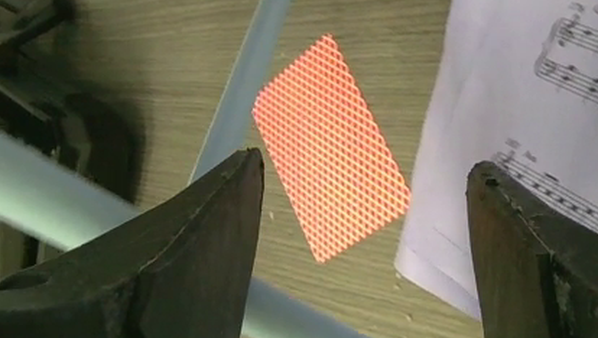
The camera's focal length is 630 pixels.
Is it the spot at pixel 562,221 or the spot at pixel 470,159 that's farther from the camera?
The spot at pixel 470,159 is further away.
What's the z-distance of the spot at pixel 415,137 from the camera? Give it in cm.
I'd estimate 25.4 cm.
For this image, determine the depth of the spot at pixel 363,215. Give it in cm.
27.5 cm, roughly.
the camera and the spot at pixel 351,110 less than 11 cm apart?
No
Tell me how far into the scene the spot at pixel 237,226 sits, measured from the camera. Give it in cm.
13.0 cm or so.
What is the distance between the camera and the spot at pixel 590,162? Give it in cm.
About 19.5 cm.
